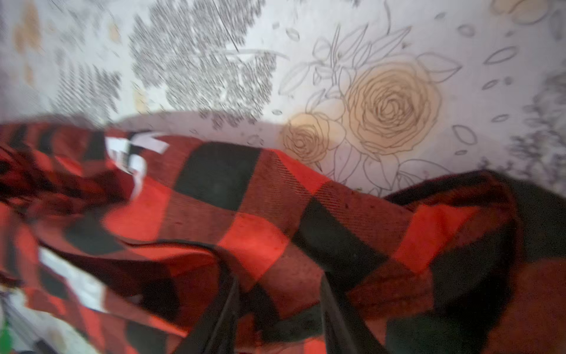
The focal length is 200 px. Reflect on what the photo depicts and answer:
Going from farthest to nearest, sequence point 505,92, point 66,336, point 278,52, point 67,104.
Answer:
1. point 66,336
2. point 67,104
3. point 278,52
4. point 505,92

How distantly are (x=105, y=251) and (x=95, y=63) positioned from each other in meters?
0.162

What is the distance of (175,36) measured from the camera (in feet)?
0.445

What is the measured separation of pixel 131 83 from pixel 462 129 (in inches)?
8.62

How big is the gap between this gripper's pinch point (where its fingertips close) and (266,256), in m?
0.014

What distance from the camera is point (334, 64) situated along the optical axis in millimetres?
97

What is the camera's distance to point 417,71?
0.084 metres

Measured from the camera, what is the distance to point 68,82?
20.4 cm

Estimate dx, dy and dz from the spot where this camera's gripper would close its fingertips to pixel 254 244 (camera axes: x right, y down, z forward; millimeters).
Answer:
(-12, -17, 5)

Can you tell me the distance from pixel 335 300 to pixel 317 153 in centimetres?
6.4

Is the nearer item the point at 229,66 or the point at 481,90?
the point at 481,90

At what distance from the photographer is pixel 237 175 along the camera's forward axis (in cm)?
9.8

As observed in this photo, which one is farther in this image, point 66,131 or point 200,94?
point 66,131

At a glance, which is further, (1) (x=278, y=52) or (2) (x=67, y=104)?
(2) (x=67, y=104)

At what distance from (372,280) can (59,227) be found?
0.187 meters

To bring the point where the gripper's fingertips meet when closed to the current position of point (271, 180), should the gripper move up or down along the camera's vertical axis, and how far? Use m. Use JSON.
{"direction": "up", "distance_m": 0.047}

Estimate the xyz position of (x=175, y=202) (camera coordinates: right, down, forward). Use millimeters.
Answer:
(-55, 15, 105)

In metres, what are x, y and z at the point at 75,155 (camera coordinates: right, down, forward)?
(-0.180, -0.014, 0.173)

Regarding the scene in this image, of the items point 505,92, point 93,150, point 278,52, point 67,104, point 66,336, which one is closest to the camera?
point 505,92

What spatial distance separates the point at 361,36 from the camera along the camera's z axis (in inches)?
3.57

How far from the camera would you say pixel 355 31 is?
0.091m

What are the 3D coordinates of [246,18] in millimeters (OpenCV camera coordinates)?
(-19, -82, 112)

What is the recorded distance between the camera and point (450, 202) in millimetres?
82

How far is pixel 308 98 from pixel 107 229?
135 millimetres

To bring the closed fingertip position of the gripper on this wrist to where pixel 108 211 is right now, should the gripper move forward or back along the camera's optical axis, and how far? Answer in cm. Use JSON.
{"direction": "forward", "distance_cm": 2.4}

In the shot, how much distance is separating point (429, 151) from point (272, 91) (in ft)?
0.269

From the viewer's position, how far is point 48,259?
14.1cm
